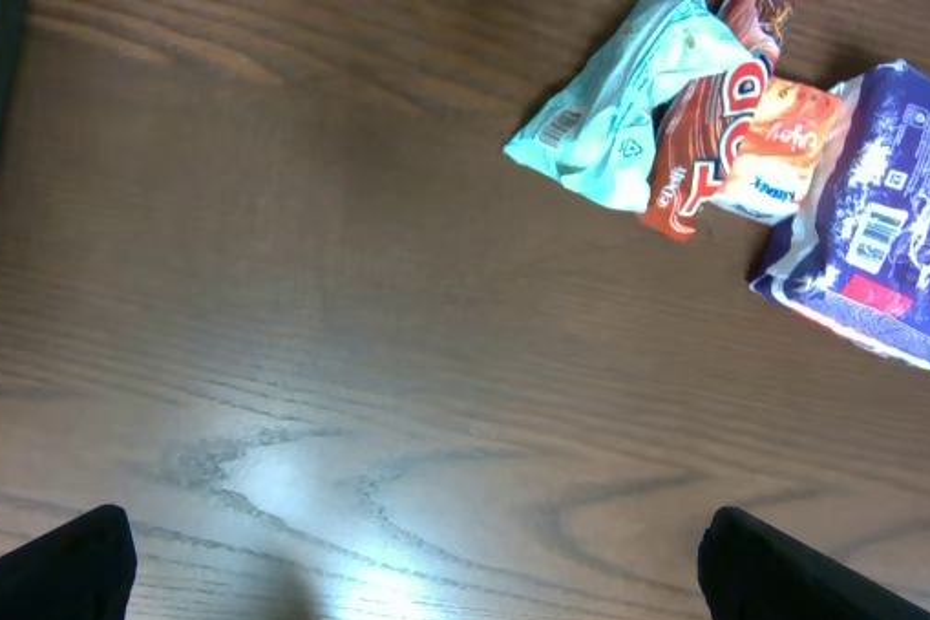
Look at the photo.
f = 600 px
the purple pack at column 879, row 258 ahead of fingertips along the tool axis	22.2 centimetres
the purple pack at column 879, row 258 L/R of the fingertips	right
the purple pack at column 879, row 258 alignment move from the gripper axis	right 24.2 centimetres, down 2.9 centimetres
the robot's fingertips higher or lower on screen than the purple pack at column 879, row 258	lower
